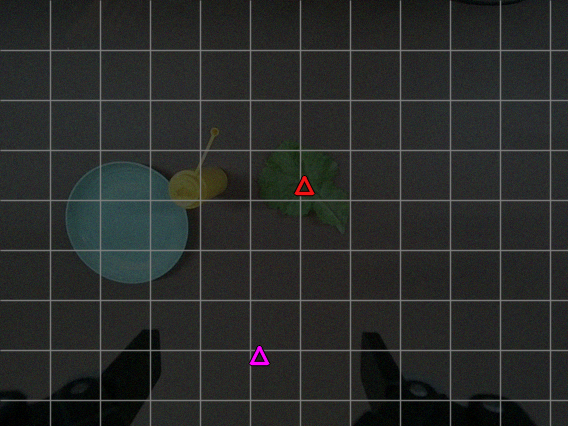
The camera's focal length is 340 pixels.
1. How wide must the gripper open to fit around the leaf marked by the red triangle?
146 millimetres
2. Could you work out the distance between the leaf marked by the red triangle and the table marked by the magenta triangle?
311 millimetres
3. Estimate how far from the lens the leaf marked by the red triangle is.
545 millimetres
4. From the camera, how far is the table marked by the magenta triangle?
605 millimetres
